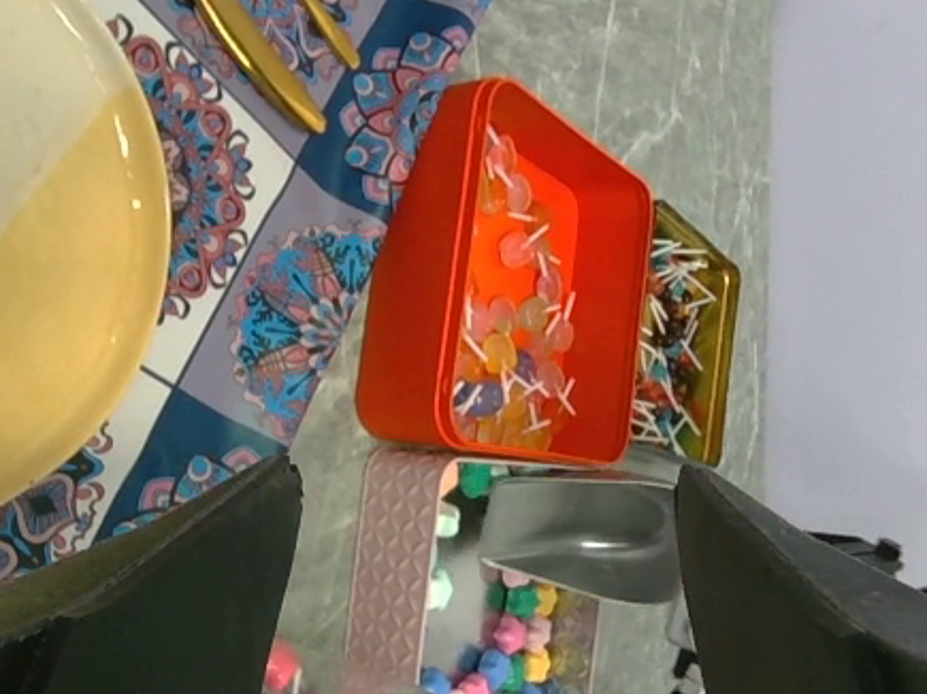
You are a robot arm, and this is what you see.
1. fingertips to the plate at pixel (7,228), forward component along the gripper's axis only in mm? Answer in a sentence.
The approach depth from the fingertips to the plate at pixel (7,228) is about 126 mm.
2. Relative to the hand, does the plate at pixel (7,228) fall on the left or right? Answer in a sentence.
Horizontally, the plate at pixel (7,228) is offset from the gripper to the left.
